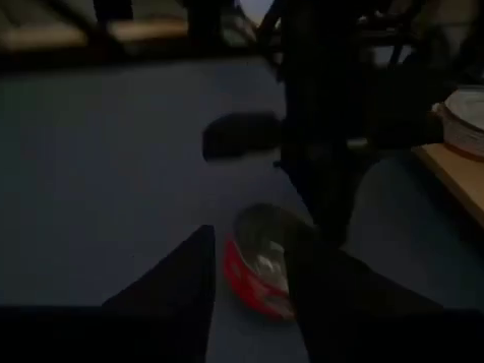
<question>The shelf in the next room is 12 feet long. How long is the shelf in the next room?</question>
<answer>12 feet</answer>
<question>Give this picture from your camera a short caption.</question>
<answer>Round red object near a dark gripper</answer>
<question>What is the depth gap between the gripper fingertips and the tin located at (258, 263), along the approach direction only? Roughly is fine. Spell it out.</question>
<answer>ten centimetres</answer>
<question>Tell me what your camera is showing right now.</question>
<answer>A dim, blurry view of a round red and silver object on a dark grey surface, with dark gripper parts in front of it and another round object on a wooden surface at the right.</answer>
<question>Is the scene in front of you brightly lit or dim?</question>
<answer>Dim</answer>
<question>Operator check: the tin located at (258, 263) left or right of TCP?</question>
<answer>right</answer>
